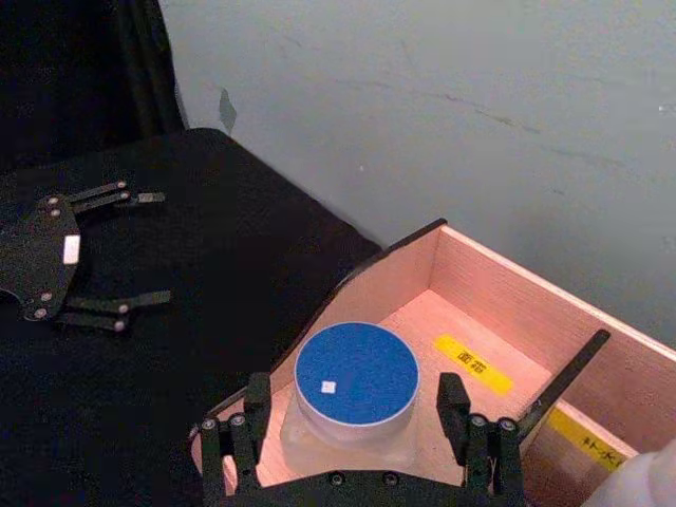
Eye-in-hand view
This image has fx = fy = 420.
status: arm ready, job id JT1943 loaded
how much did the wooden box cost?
can't tell from the photo
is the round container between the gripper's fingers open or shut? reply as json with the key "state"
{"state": "shut"}
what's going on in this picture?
a black gripper is around a jar with a blue lid over a wooden box with yellow labels, with another gripper off to the left on a black surface.
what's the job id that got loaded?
the job id is JT1943.
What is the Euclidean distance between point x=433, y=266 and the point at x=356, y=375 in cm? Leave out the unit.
13.7
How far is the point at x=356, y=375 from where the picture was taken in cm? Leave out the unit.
16.5
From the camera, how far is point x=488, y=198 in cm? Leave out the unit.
33.1
